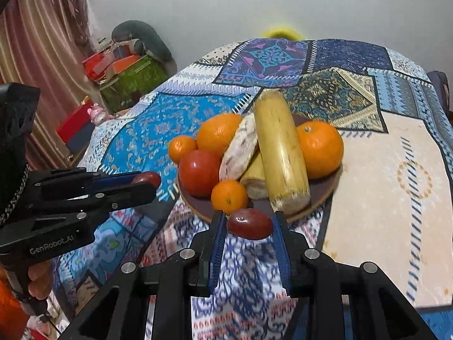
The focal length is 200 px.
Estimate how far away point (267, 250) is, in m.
0.166
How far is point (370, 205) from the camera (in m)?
0.170
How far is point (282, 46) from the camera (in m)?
0.460
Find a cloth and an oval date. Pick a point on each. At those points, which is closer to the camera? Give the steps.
Cloth: pixel (395, 182), depth ≈ 17.5 cm
Oval date: pixel (250, 224), depth ≈ 11.2 cm
Comparison: 11.2 < 17.5
Closer: oval date
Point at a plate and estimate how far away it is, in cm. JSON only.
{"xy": [329, 188], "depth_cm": 17.4}
